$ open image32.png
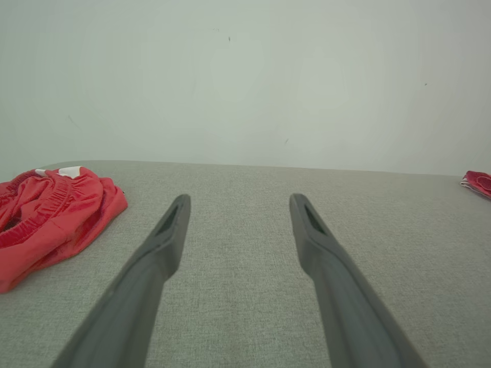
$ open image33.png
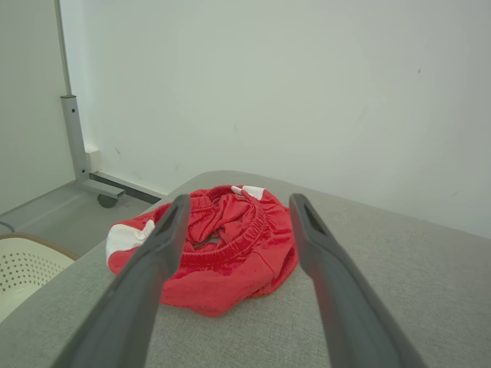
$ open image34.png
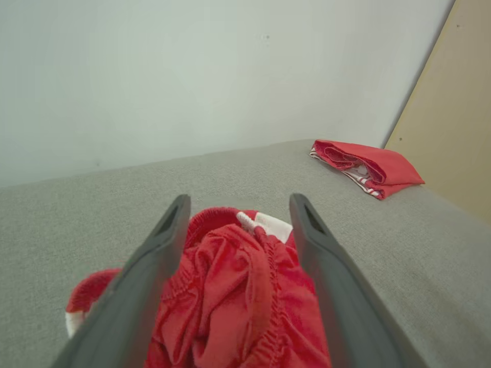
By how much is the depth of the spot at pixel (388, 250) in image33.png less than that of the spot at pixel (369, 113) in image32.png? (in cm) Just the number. 37.9
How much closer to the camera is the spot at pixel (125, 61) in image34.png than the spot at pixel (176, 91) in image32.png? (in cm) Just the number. 17.0
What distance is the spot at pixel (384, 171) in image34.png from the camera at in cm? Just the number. 40.6
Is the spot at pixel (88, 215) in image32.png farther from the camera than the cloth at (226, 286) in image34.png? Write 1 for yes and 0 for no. 1
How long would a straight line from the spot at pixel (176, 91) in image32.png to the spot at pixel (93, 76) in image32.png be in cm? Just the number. 20.1
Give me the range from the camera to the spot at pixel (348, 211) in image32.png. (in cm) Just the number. 34.9
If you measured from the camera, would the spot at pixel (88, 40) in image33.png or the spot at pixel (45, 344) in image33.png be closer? spot at pixel (45, 344) in image33.png
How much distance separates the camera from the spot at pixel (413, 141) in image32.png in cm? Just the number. 75.3
